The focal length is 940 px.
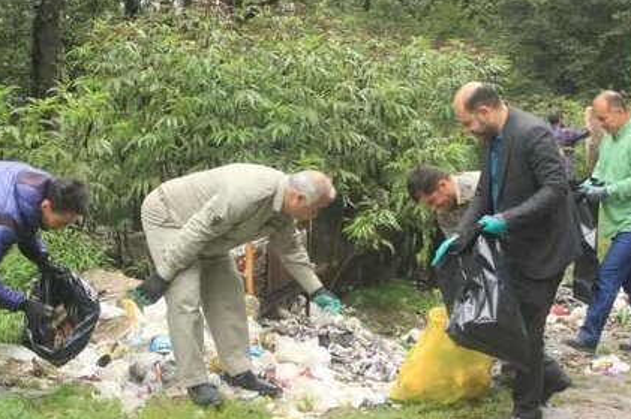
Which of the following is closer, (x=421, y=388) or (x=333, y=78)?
(x=421, y=388)

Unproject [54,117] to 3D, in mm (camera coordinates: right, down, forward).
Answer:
(-2063, -727, 7573)

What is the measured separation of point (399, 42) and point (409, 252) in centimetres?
272

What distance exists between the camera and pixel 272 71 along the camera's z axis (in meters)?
7.49

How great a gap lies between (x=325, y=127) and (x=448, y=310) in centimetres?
292

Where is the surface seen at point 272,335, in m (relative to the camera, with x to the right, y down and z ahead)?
(-0.30, 0.89, 6.59)

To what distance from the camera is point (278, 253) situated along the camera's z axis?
549 cm

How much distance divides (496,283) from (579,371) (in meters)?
2.05

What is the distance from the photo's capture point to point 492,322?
450 cm

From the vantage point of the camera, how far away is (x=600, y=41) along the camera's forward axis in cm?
2499

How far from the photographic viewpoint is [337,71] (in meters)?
7.75

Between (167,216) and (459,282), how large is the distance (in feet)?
5.51

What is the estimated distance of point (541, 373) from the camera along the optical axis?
488 centimetres

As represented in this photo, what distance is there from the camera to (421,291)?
28.5ft

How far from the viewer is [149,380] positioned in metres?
5.61

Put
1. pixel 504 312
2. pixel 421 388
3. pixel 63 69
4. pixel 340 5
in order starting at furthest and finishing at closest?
pixel 340 5 → pixel 63 69 → pixel 421 388 → pixel 504 312

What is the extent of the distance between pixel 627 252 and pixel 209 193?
292cm

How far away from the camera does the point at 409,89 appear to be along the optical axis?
26.4ft

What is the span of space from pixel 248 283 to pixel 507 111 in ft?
9.49

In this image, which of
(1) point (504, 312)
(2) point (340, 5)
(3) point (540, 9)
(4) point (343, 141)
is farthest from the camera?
(3) point (540, 9)

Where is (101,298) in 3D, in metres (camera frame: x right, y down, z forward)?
(-1.51, 0.63, 6.68)

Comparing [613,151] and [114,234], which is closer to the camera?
[613,151]
